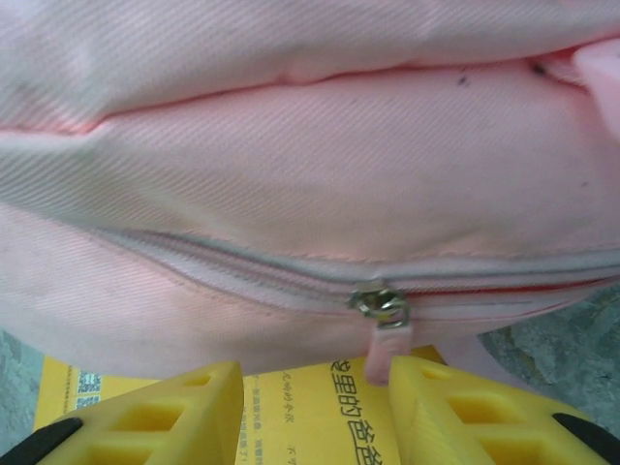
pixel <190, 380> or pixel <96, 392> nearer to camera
That would be pixel <190, 380>.
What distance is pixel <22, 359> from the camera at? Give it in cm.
It's 22.3 centimetres away.
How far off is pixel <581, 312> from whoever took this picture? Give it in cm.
The camera is 18.6 centimetres from pixel <581, 312>.
